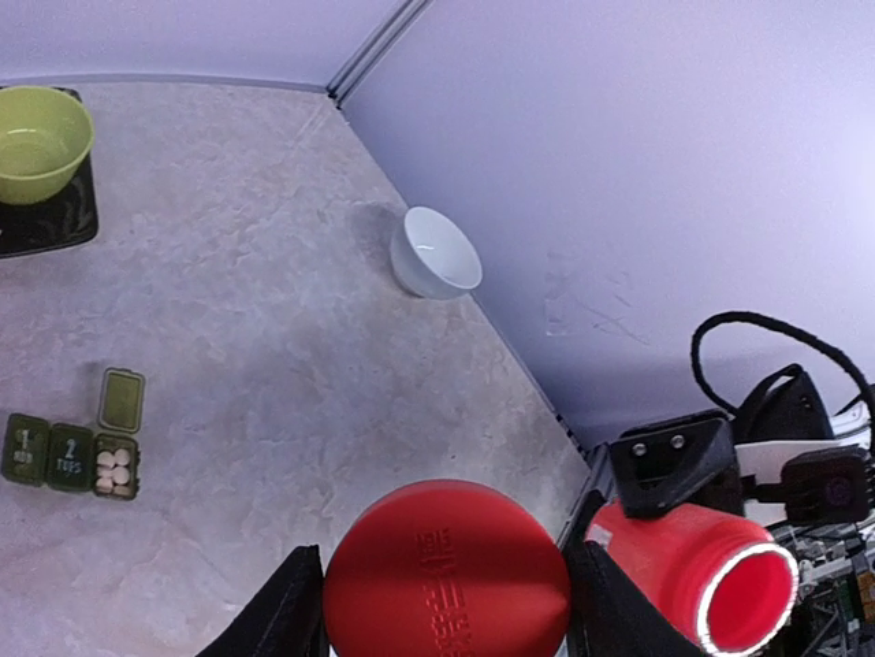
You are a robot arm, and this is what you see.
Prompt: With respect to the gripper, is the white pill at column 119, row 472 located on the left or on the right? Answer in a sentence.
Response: In this image, the white pill at column 119, row 472 sits on the gripper's left.

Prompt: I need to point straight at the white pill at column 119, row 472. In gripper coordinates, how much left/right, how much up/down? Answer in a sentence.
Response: To line the gripper up with the white pill at column 119, row 472 in its own frame, it should move 7.7 inches to the left and 3.8 inches down.

